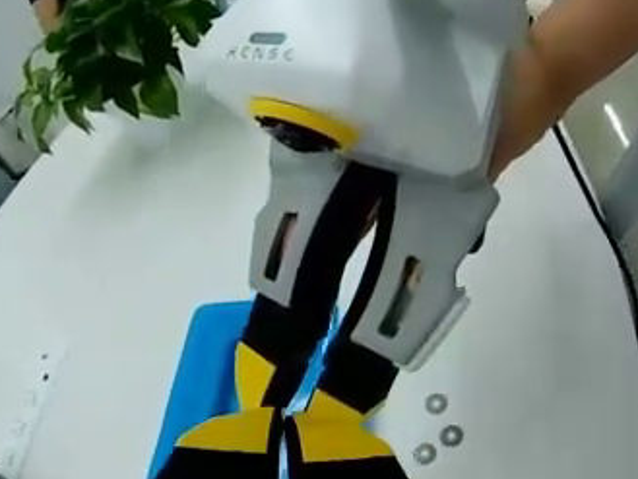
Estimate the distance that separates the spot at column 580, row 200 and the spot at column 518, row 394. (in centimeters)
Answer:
About 20.2 centimeters.
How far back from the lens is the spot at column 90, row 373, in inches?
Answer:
About 15.2 inches.
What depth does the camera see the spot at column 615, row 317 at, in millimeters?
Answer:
About 260 millimeters.
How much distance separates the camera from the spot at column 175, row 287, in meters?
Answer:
About 0.434 meters.
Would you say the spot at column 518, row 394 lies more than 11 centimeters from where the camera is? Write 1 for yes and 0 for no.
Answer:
1
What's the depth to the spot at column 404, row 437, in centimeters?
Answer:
About 26.6 centimeters.
